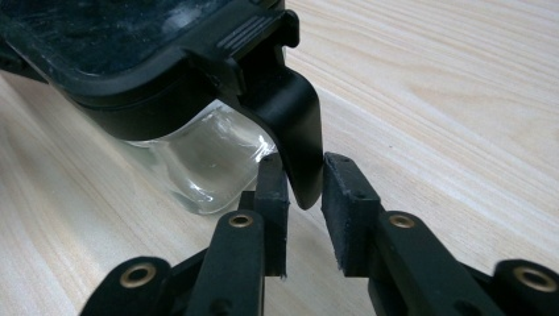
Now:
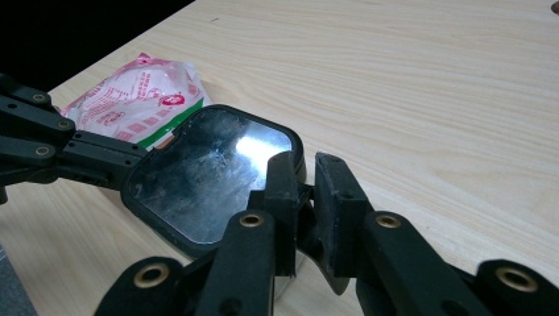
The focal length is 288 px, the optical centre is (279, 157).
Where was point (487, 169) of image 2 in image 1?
[472, 91]
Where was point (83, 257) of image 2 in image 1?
out of view
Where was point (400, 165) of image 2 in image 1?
[372, 77]
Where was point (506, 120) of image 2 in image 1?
[506, 41]
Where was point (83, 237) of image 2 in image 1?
out of view
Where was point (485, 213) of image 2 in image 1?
[460, 138]
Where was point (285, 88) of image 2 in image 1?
out of view
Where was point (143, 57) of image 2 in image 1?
out of view
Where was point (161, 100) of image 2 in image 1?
out of view
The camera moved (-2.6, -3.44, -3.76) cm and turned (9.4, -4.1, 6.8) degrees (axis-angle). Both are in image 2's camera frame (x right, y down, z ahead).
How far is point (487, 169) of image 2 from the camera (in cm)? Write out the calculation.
In image 1: (472, 91)
Lens distortion: small
Without the rotation = (472, 91) rotated by (-9.4, 4.1, -6.8) degrees = (490, 113)
Parallax in y = 113 - 169 = -56 px
Pixels from centre = 113 - 157 = -44 px
Depth = (focal length * move down - pixels from centre * move ahead) / parallax = (288 * (-3.44) - (-44) * (-3.76)) / (-56) = (-990.72 - 165.44) / (-56) = -1156.16 / (-56) = 20.6 cm
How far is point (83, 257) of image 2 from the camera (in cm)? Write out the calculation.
In image 1: out of view, so can't triangulate
Depth by eye ≈ 22.4 cm
